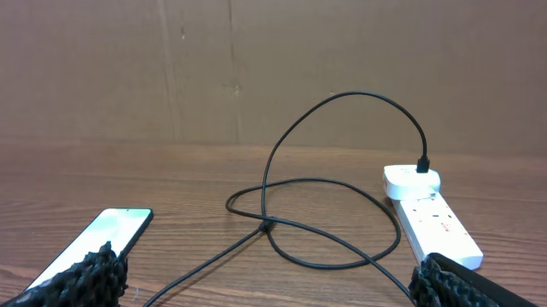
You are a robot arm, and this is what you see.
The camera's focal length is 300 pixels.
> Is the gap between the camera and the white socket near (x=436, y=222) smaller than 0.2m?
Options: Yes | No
No
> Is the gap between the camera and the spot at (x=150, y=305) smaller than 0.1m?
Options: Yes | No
No
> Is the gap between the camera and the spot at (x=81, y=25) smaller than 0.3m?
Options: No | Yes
No
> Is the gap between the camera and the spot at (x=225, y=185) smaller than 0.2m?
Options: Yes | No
No
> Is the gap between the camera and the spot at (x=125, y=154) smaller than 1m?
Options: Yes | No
Yes
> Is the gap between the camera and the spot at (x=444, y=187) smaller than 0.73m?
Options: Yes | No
Yes
